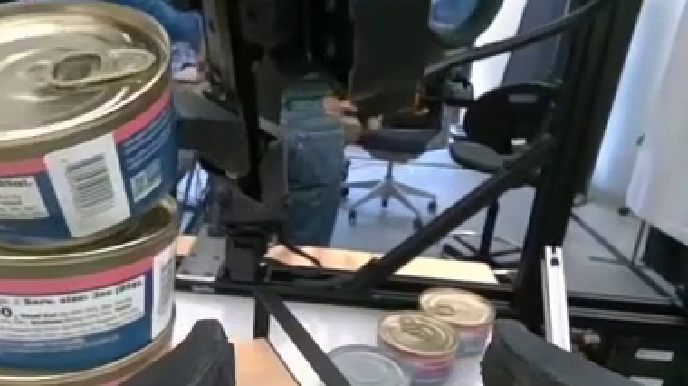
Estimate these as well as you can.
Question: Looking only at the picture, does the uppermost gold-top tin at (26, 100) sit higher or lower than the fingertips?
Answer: higher

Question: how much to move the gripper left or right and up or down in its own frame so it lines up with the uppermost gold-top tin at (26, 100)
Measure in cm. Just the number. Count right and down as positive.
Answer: -9, -4

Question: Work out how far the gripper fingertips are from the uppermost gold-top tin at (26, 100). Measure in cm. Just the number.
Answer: 12

